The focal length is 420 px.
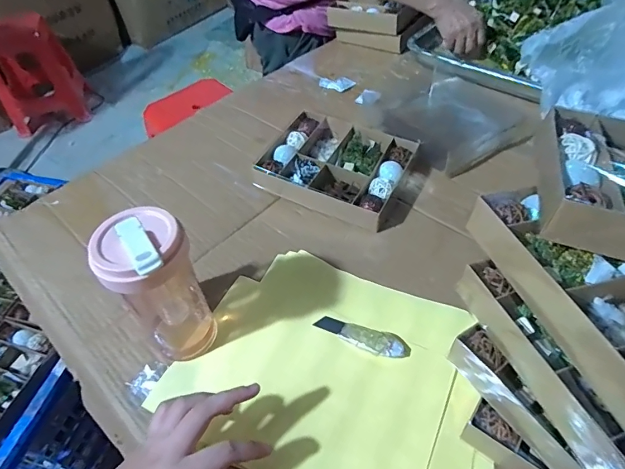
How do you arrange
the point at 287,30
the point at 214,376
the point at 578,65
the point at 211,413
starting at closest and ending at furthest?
1. the point at 211,413
2. the point at 214,376
3. the point at 578,65
4. the point at 287,30

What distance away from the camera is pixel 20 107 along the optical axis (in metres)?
2.250

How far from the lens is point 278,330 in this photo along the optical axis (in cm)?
48.5

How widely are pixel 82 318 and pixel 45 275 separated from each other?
0.102m

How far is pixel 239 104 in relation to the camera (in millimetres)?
764

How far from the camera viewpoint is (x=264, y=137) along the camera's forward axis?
704 mm

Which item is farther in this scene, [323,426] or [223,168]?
[223,168]

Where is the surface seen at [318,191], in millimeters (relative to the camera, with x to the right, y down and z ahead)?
(9, -63, 602)

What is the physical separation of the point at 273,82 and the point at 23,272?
53.8 centimetres

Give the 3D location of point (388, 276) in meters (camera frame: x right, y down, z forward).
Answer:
(0.098, 0.053, 0.534)

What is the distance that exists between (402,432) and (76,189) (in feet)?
1.940

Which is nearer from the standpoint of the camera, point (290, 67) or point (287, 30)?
point (290, 67)

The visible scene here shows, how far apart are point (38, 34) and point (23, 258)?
1977mm

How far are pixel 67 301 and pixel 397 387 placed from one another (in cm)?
43.0

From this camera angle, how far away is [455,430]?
0.402m

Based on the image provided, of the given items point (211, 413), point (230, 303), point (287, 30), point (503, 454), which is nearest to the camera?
point (211, 413)

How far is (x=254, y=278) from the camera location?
54.3 centimetres

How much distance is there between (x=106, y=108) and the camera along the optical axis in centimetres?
219.9

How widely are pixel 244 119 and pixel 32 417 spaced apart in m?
0.683

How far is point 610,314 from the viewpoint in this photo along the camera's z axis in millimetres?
311

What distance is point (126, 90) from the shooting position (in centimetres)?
231.2

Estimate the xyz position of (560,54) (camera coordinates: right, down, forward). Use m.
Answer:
(0.365, -0.264, 0.612)

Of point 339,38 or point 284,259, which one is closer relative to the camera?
point 284,259
